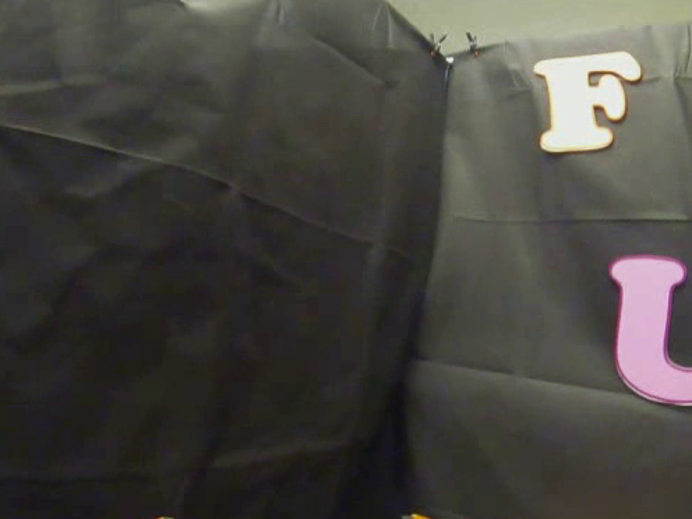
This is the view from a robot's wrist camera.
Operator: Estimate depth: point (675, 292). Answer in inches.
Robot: From where the picture was taken, point (675, 292) is about 25.8 inches away.
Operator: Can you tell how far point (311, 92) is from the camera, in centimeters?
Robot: Point (311, 92) is at a depth of 67.0 centimeters.
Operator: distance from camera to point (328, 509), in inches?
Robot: The camera is separated from point (328, 509) by 24.8 inches.
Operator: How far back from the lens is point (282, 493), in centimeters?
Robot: The distance between the lens and point (282, 493) is 53.9 centimeters.
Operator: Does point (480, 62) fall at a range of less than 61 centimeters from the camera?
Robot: no
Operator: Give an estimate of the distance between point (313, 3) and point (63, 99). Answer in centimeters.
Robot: The actual distance between point (313, 3) and point (63, 99) is close to 54.4 centimeters.
